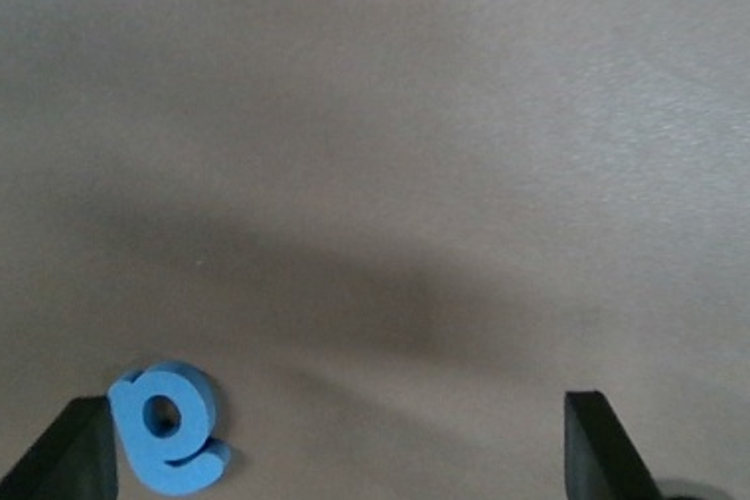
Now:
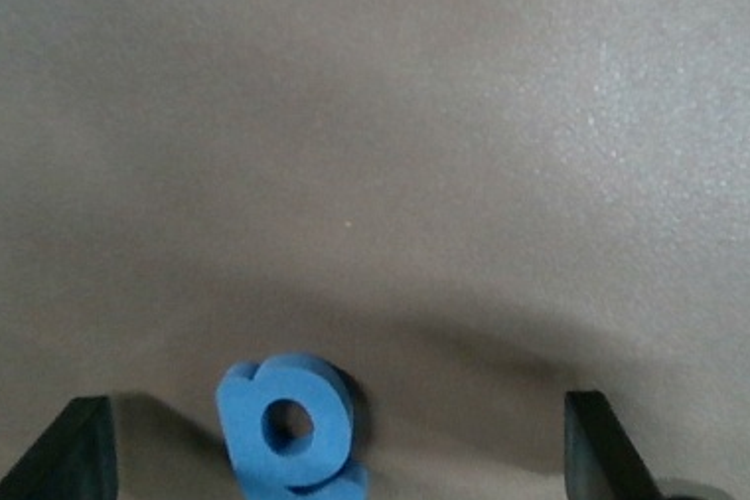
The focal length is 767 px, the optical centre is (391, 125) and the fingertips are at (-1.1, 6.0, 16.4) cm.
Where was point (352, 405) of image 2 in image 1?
[212, 398]
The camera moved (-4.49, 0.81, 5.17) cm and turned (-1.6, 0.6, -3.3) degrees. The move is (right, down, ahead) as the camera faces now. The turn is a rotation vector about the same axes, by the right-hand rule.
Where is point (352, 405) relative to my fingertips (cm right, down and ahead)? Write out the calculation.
In image 1: (212, 398)
Lens distortion: small
Corrected for the turn = (212, 398) rotated by (1.6, -0.6, 3.3) degrees = (190, 364)
Parallax in x = 190 - 352 = -162 px
Pixels from centre = 190 - 391 = -201 px
Depth = (focal length · move right - pixels from centre · move ahead) / parallax = (767 · (-4.49) - (-201) · 5.17) / (-162) = (-3443.83 - (-1039.17)) / (-162) = -2404.66 / (-162) = 14.8 cm
Right of the camera = (x - centre x) · depth / focal length = (352 - 391) · 14.8 / 767 = -0.8 cm
Down from the camera = (y - centre y) · depth / focal length = (405 - 125) · 14.8 / 767 = 5.4 cm
Offset = (right, down, depth) - fingertips = (-0.8, 5.4, 14.8) - (-1.1, 6.0, 16.4) = (0.3, -0.6, -1.6) cm
Would the fingertips close on that exact spot? yes
